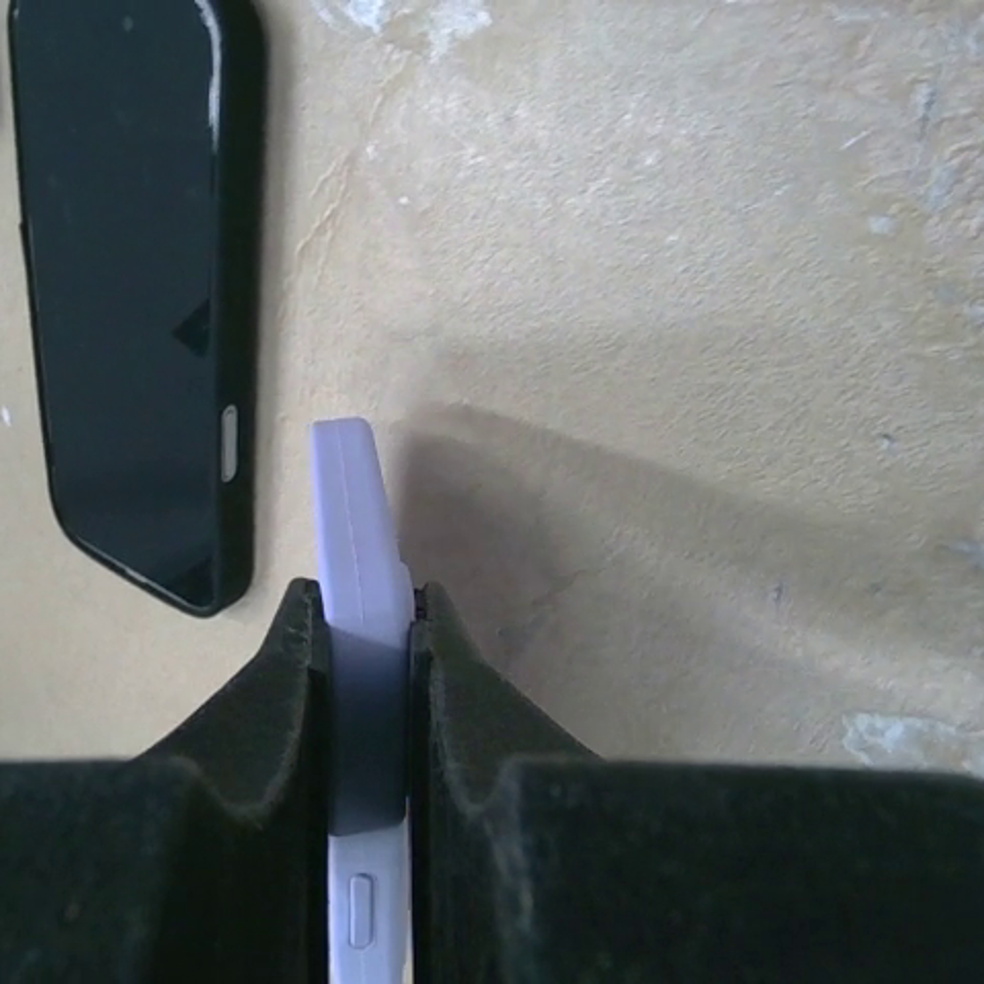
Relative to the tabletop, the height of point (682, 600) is 0.000m.
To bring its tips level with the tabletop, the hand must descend 0.043m.
